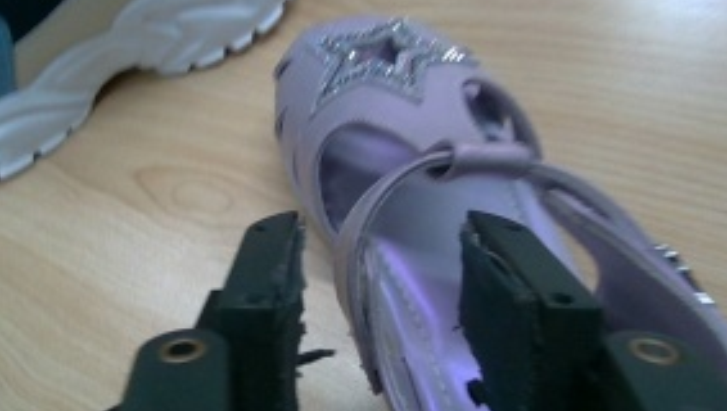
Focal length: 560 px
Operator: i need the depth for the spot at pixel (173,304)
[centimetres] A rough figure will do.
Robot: 17 centimeters
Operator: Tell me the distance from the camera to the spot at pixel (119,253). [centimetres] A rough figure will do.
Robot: 19 centimeters
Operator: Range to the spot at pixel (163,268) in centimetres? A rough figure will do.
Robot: 18 centimeters
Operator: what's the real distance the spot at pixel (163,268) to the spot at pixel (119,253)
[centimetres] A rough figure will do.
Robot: 2 centimeters
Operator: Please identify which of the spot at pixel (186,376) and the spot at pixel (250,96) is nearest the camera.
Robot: the spot at pixel (186,376)
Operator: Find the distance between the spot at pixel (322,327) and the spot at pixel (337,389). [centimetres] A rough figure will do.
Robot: 2 centimeters
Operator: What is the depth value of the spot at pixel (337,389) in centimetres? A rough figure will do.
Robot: 15 centimeters
